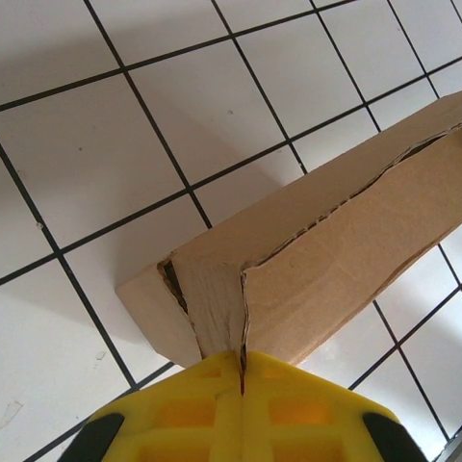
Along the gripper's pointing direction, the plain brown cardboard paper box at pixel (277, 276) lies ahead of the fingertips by 3.6 centimeters.
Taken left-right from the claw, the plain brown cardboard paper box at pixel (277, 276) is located 1.3 centimeters to the right.
